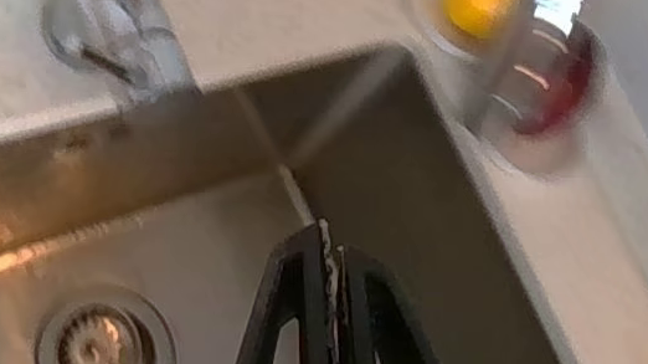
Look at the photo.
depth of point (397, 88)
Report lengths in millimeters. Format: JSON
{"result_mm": 649}
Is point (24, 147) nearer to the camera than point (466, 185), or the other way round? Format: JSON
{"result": "point (24, 147)"}
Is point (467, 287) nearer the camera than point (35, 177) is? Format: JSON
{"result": false}
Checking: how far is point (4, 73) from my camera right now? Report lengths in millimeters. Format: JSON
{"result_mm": 462}
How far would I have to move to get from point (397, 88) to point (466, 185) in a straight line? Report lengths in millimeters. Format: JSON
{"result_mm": 93}
